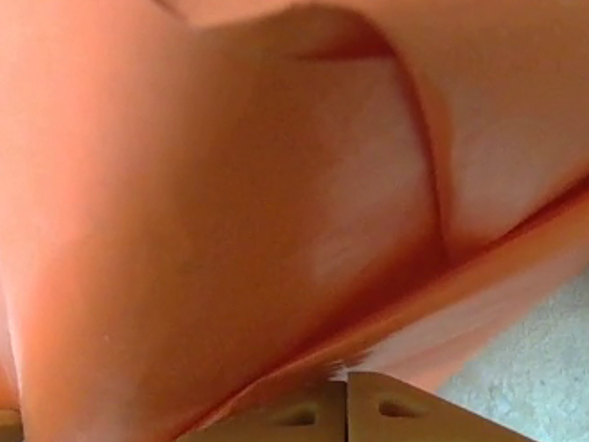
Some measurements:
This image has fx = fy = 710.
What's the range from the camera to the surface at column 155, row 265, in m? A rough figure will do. It's roughly 0.07 meters from the lens.
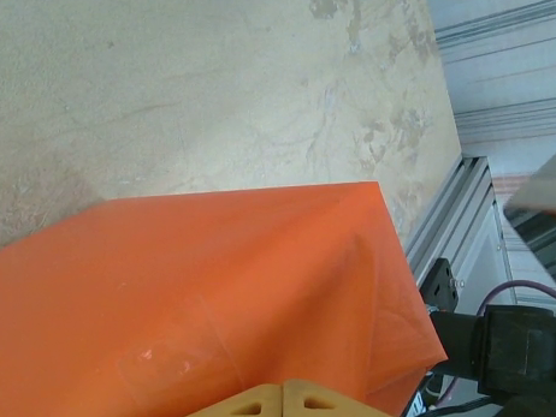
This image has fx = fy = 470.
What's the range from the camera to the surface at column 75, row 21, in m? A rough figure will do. It's roughly 0.22 meters from the lens.
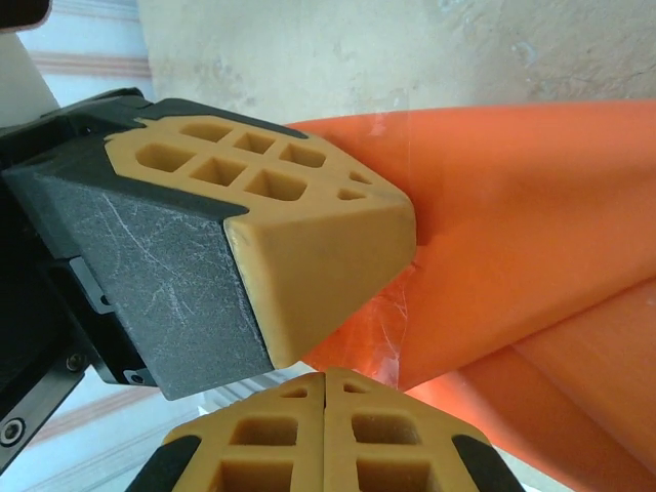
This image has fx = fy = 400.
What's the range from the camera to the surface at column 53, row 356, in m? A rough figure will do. It's roughly 0.09 meters from the lens.
